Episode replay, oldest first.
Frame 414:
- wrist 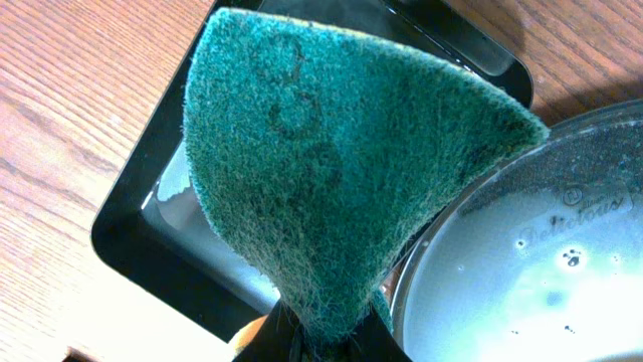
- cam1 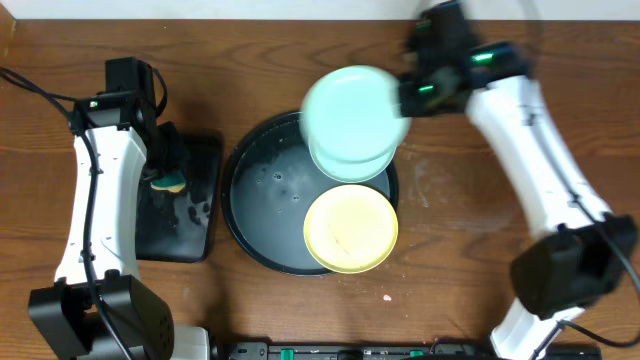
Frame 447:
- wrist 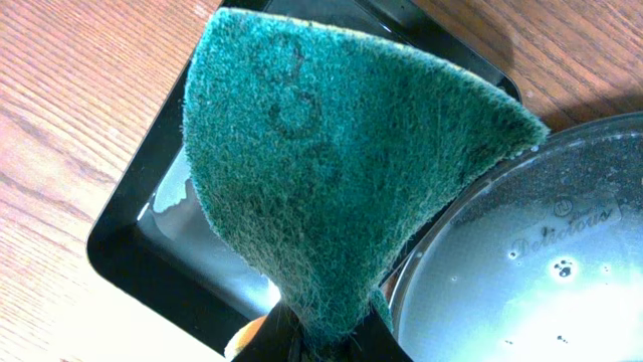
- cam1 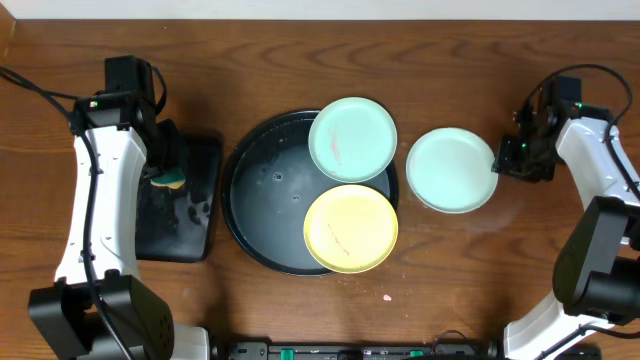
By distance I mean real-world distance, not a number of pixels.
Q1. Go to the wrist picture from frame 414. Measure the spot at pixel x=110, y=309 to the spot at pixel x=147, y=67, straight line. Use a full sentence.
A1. The distance from the spot at pixel x=110, y=309 to the spot at pixel x=147, y=67 is 0.217m.

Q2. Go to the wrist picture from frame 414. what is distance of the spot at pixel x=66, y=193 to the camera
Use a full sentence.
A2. The z-distance from the camera to the spot at pixel x=66, y=193 is 0.270m.

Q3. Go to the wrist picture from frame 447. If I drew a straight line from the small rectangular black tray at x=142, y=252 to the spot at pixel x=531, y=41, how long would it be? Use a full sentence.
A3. A string stretched from the small rectangular black tray at x=142, y=252 to the spot at pixel x=531, y=41 would measure 0.336m.

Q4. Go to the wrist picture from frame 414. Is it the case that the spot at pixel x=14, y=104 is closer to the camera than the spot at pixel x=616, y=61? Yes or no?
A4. no

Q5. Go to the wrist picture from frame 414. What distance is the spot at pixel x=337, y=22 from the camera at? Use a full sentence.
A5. The spot at pixel x=337, y=22 sits 0.223m from the camera.

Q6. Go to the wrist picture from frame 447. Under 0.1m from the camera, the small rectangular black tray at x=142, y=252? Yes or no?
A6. no

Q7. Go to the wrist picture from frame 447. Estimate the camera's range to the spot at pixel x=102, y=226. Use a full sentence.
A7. The depth of the spot at pixel x=102, y=226 is 0.234m.

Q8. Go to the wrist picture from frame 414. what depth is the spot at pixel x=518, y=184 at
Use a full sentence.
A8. The camera's distance to the spot at pixel x=518, y=184 comes out to 0.222m.

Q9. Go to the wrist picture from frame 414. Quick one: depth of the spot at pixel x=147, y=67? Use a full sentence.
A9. Relative to the camera, the spot at pixel x=147, y=67 sits at a depth of 0.241m.

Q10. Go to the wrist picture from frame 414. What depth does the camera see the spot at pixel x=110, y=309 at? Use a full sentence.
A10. The distance from the camera to the spot at pixel x=110, y=309 is 0.294m.

